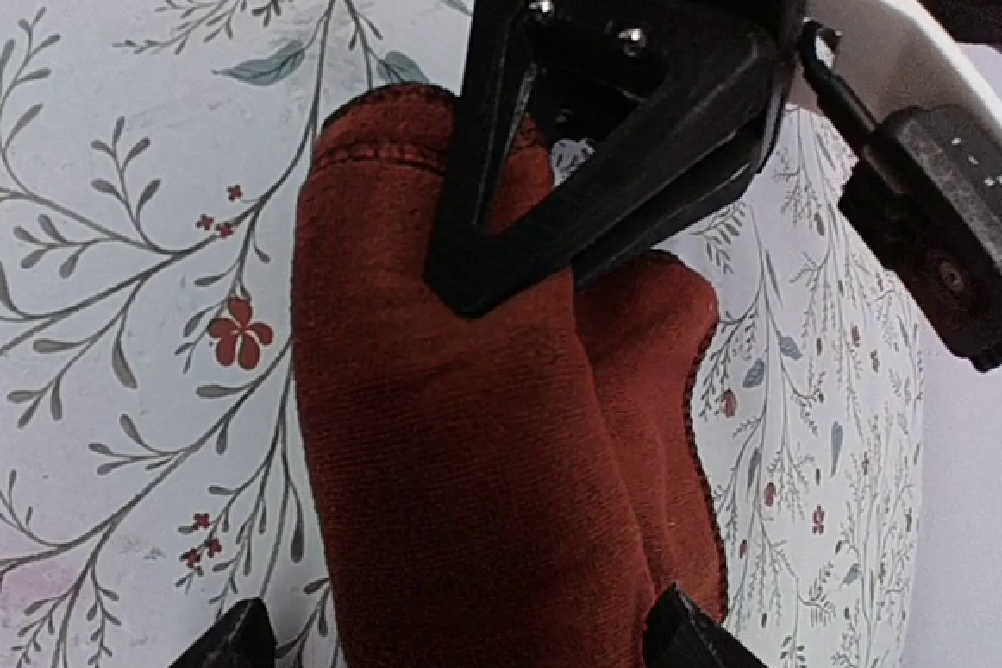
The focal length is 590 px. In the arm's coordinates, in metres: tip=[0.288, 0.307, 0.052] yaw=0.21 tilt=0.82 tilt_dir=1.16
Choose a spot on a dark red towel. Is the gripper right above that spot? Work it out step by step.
Dark red towel: at (509, 487)
Spot straight below the gripper: (425, 612)
Offset right in the picture ≈ 0.010 m
Offset up in the picture ≈ 0.024 m
Picture right, in the arm's axes = (cos(yaw), sin(yaw)) = (cos(0.21), sin(0.21)) = (0.978, 0.208)
Picture up, in the arm's axes = (-sin(yaw), cos(yaw)) = (-0.208, 0.978)
Move = offset right · picture right + offset up · picture up = 0.010 · (0.978, 0.208) + 0.024 · (-0.208, 0.978) = (0.005, 0.026) m
Goal = tip + move = (0.288, 0.307) + (0.005, 0.026) = (0.293, 0.333) m
Distance to move = √(0.005² + 0.026²) = 0.026 m
Lined up (within 0.02 m)? 0.026 ≥ 0.02, so no
